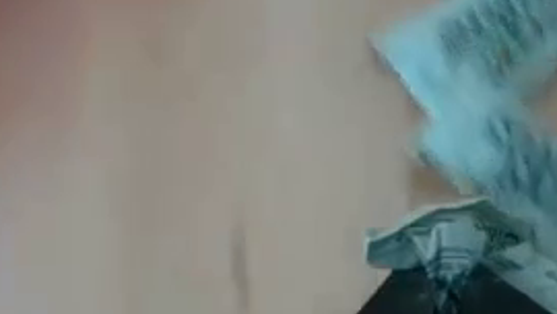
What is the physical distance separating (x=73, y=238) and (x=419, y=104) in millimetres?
82

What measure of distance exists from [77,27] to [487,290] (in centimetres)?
12.7

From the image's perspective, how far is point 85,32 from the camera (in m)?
0.175

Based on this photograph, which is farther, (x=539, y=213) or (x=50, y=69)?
(x=50, y=69)

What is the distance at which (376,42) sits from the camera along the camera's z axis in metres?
0.154

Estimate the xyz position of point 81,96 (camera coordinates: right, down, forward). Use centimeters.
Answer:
(-4.6, -1.4, 16.9)

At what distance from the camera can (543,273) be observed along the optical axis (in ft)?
0.400

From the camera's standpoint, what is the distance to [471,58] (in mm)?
142

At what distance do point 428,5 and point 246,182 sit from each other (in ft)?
0.193

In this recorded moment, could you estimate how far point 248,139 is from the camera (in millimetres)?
153

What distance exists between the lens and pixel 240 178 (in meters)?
0.150

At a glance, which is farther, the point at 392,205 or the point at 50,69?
the point at 50,69

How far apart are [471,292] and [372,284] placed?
0.046 m

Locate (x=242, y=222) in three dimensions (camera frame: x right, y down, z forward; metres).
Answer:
(-0.007, 0.014, 0.146)

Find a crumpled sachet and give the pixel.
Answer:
[444,236]

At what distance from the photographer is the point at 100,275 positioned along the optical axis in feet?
0.493

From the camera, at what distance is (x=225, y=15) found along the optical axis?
0.167 meters
